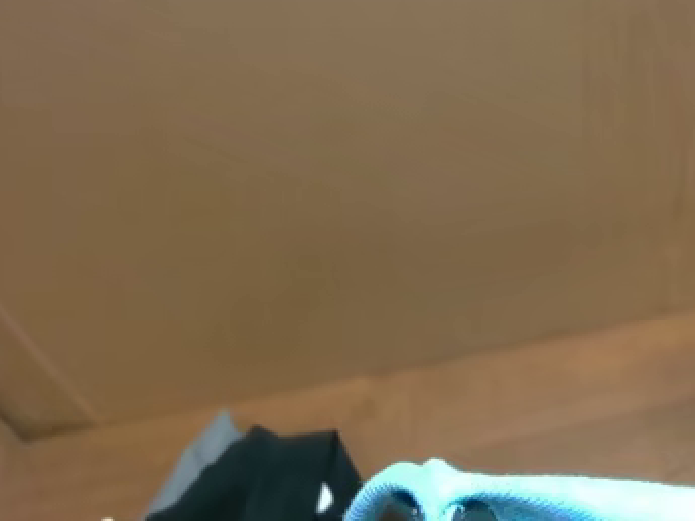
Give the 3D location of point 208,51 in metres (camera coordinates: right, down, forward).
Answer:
(-0.125, -0.193, 0.639)

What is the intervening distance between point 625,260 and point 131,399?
0.68 meters

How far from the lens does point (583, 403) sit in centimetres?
79.2

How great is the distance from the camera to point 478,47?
64.5cm

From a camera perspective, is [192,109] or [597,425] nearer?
[192,109]

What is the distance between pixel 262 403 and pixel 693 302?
2.051 ft

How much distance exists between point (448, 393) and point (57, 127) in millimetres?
538

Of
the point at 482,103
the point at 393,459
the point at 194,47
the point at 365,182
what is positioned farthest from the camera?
the point at 393,459

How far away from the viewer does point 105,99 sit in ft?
2.17

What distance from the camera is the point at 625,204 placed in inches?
30.28

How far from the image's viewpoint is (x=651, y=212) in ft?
2.55

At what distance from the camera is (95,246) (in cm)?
76.3

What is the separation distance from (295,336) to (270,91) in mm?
332

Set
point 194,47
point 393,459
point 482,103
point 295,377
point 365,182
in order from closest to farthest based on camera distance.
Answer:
1. point 194,47
2. point 482,103
3. point 365,182
4. point 393,459
5. point 295,377

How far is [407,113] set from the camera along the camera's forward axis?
684 millimetres

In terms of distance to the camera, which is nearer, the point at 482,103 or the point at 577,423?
the point at 482,103

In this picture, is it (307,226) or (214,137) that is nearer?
(214,137)

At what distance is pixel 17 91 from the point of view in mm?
656

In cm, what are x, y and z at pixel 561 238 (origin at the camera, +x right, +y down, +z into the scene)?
(26.7, -2.8, 79.3)

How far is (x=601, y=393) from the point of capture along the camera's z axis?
79.7 cm

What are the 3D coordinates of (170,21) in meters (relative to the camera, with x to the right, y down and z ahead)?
(-0.155, -0.213, 0.622)

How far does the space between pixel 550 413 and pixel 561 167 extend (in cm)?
30.6

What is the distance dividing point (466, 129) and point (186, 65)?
28.3cm
